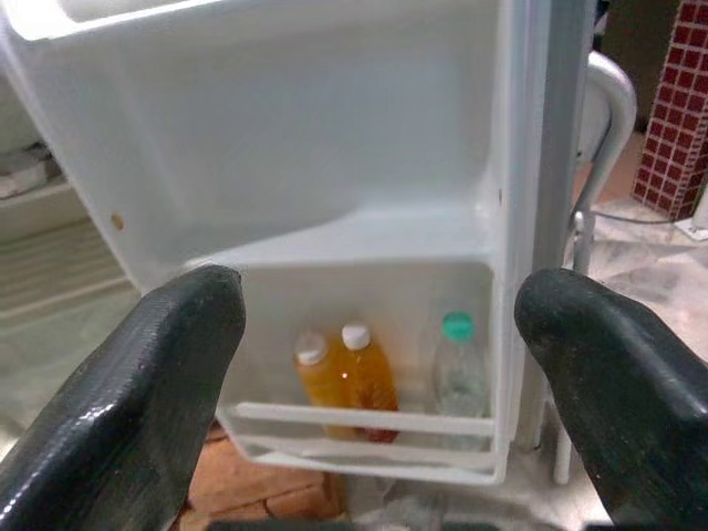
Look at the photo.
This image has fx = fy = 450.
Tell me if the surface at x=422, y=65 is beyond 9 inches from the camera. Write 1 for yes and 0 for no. 1
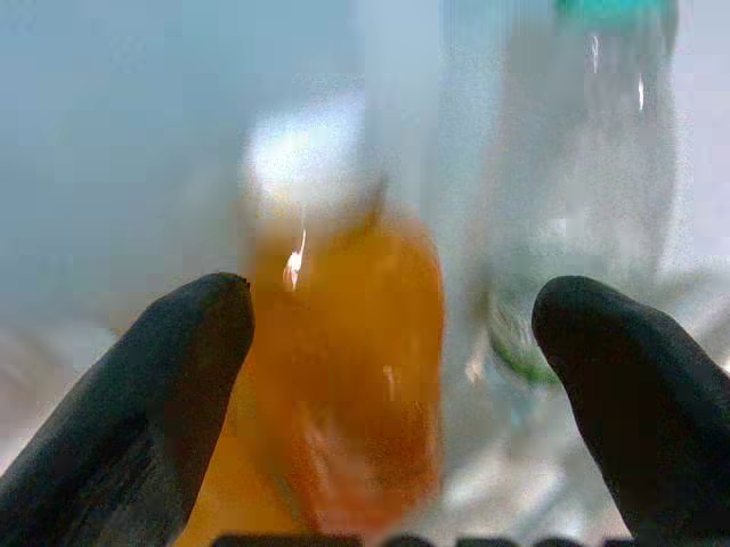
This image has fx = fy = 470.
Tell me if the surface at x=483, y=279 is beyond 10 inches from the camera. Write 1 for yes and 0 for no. 0
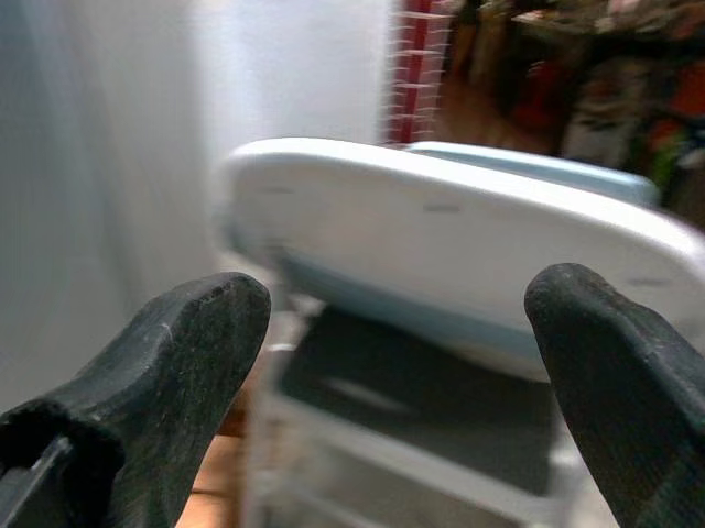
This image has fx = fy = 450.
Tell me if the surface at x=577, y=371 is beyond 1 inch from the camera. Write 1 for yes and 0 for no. 1
